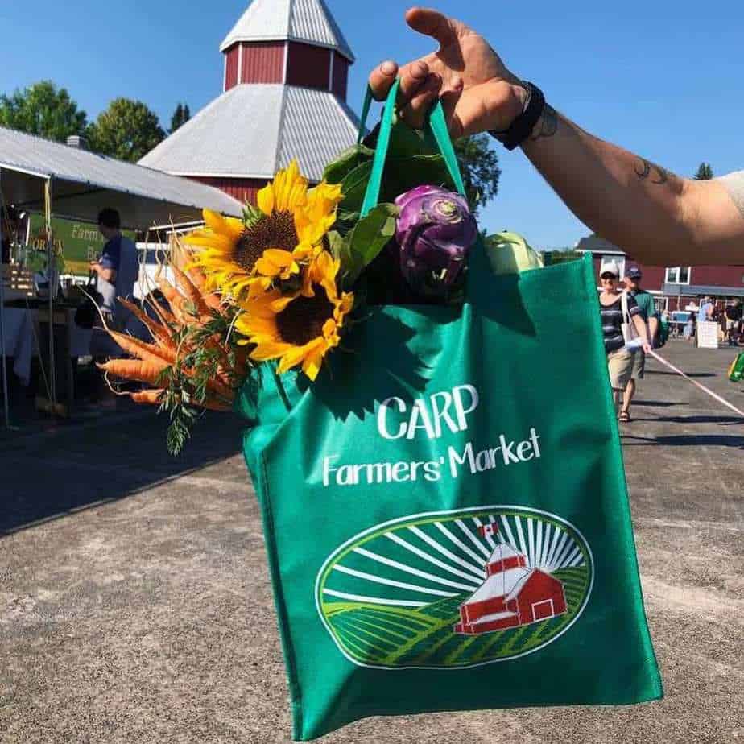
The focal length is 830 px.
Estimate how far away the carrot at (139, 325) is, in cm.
138.3
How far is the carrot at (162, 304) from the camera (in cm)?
137.8
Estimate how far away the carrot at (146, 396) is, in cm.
141.4
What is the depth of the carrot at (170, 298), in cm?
141.3
